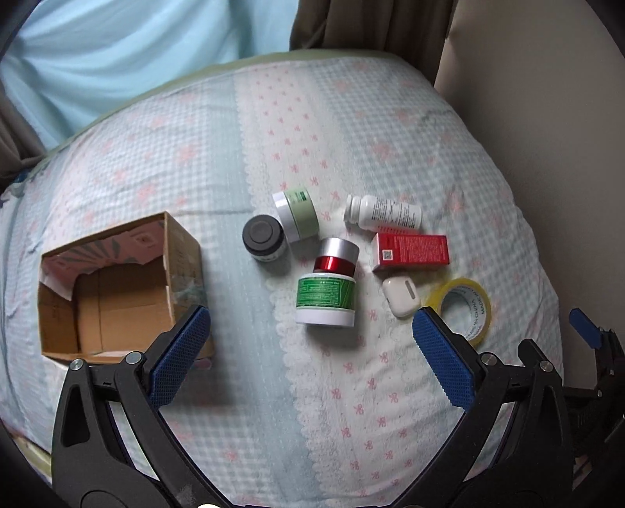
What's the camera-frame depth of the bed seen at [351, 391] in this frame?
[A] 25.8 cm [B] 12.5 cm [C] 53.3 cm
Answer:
[A] 25.8 cm
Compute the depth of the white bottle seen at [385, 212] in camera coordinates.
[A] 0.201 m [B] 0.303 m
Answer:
[B] 0.303 m
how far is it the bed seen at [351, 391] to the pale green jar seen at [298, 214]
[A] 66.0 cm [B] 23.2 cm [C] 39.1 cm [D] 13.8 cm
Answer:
[B] 23.2 cm
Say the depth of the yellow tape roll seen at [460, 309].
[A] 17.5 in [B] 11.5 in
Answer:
[B] 11.5 in
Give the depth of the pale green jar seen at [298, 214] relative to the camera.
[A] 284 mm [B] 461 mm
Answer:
[A] 284 mm
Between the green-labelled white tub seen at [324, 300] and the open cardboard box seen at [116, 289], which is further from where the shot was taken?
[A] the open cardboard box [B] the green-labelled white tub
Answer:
[A] the open cardboard box
